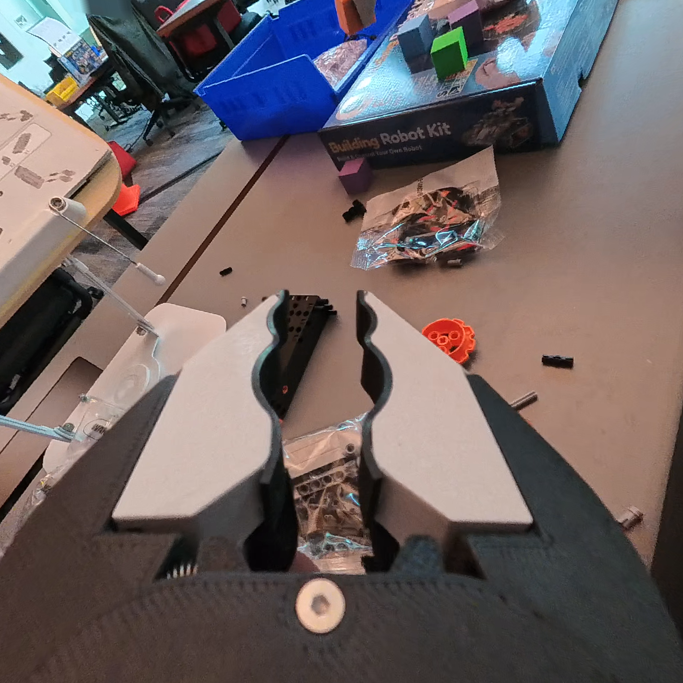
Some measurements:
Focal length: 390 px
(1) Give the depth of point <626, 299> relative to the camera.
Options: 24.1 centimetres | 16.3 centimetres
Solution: 24.1 centimetres
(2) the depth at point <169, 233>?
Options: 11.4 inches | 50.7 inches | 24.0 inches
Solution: 24.0 inches
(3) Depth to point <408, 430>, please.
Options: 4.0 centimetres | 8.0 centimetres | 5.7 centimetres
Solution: 8.0 centimetres
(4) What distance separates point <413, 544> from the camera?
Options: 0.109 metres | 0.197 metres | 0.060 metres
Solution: 0.060 metres
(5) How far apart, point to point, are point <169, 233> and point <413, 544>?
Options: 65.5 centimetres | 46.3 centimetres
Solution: 65.5 centimetres
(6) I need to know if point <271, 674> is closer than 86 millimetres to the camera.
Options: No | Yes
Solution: Yes
